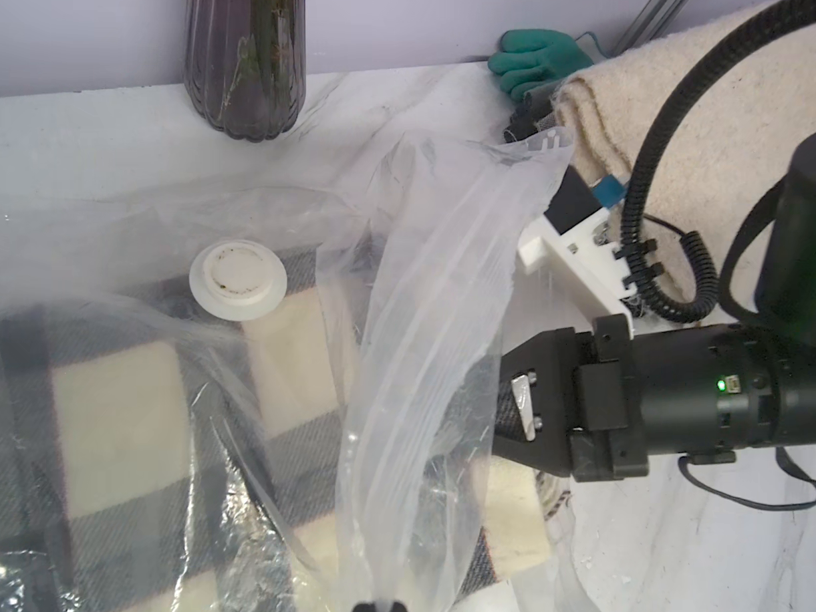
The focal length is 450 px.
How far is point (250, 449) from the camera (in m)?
0.31
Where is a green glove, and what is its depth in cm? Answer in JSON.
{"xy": [538, 55], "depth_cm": 55.0}
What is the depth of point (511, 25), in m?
0.51
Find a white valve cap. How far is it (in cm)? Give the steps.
Location: (235, 275)
Opposite edges: (190, 284), (285, 276)
Size in pixels = sqrt((285 - 190)^2 + (284 - 276)^2) = 95 px
Actual size ≈ 6.6 cm
Distance = focal length * actual size / size in pixels = 450 * 6.6 / 95 = 31.3 cm
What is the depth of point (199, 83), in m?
0.38
